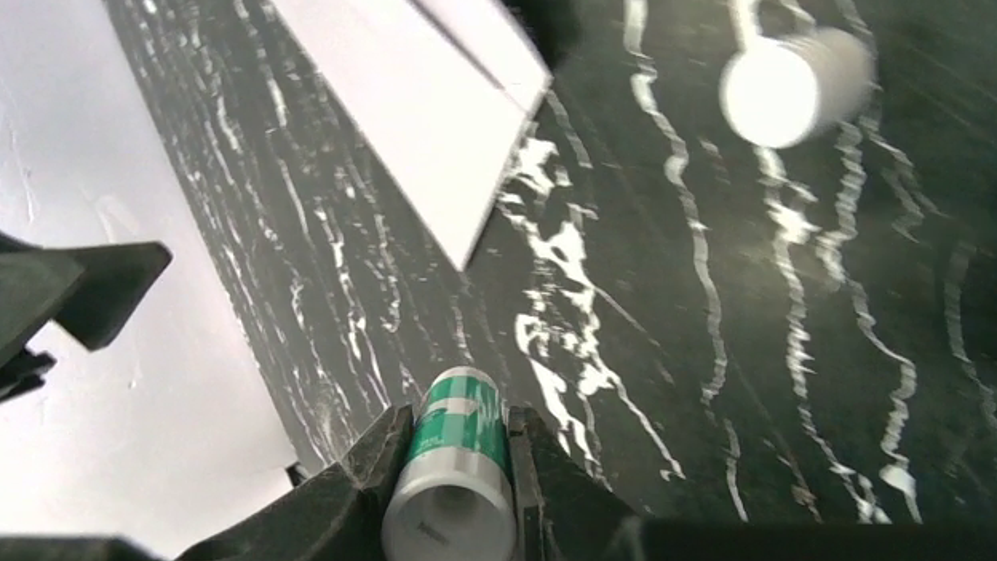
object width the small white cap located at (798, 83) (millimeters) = 19
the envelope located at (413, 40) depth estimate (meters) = 0.261
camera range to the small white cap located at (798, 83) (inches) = 5.2
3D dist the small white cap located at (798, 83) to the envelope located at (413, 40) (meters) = 0.170
